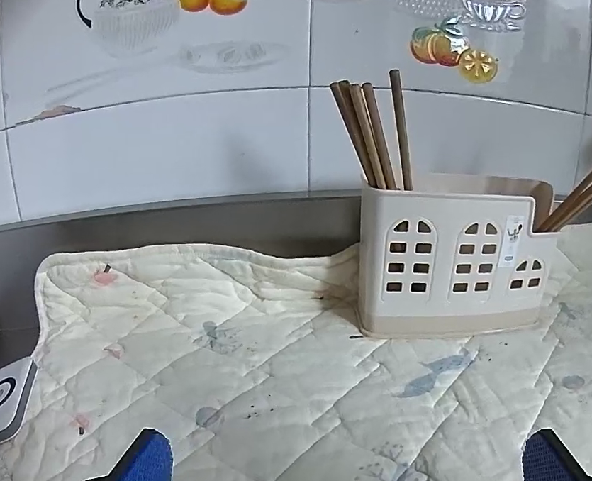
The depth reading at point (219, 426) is 29.5 centimeters.
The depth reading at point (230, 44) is 39.2 centimeters.
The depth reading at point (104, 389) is 33.3 centimeters.
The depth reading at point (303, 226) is 43.5 centimeters.
